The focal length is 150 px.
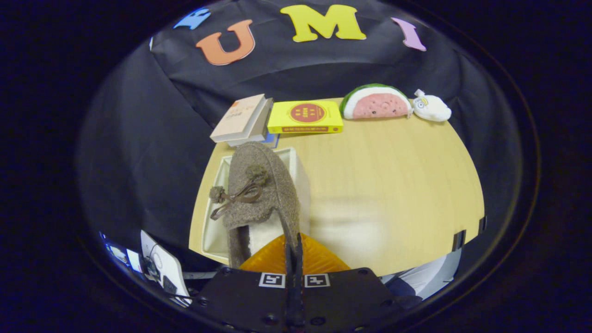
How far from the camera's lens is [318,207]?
0.371 m

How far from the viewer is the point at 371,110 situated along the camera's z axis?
46.1 centimetres

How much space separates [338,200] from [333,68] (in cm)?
69.5

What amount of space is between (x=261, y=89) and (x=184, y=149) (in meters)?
0.626

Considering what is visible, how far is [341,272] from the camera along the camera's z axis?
2.50 inches

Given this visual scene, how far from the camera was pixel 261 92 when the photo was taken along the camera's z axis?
70.8 centimetres

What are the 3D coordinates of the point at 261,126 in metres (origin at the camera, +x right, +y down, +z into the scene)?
(-0.140, -0.174, 0.502)

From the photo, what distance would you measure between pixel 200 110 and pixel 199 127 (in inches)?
5.67

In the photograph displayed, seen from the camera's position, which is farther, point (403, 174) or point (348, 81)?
point (348, 81)

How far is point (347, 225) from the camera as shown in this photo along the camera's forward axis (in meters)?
0.330

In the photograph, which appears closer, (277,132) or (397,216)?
(397,216)

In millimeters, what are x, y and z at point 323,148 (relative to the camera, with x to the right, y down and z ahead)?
(74, -78, 478)

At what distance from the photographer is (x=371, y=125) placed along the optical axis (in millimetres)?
496

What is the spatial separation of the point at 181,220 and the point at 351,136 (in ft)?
3.558

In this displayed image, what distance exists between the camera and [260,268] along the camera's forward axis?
0.074 meters

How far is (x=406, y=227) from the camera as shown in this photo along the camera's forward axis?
0.279 metres

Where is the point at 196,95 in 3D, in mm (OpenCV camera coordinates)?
(-656, -536, 651)

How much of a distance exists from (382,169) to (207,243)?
1.616ft

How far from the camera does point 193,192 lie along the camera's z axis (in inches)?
31.03

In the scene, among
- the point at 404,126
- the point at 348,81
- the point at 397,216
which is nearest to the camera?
the point at 397,216

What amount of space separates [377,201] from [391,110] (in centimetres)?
39.4

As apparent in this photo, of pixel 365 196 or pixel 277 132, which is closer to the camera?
pixel 365 196

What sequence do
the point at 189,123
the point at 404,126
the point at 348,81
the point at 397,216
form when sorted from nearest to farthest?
1. the point at 397,216
2. the point at 404,126
3. the point at 348,81
4. the point at 189,123
